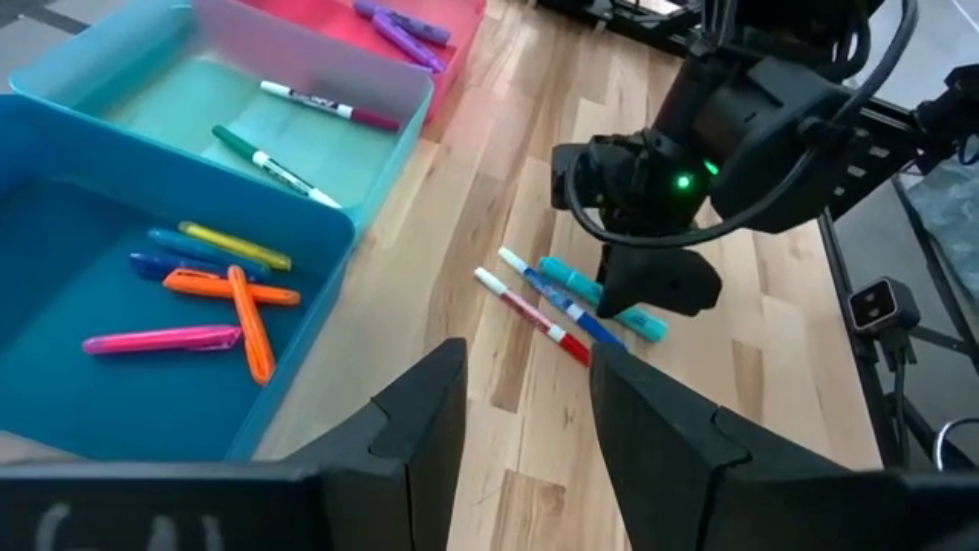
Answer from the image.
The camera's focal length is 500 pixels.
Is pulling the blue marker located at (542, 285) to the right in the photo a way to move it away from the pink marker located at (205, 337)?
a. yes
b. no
a.
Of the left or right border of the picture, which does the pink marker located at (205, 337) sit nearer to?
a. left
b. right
a.
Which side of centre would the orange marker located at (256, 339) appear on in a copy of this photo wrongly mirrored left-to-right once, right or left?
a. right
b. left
a.
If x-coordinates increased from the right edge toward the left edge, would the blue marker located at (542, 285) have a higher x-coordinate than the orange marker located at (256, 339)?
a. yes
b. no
b.
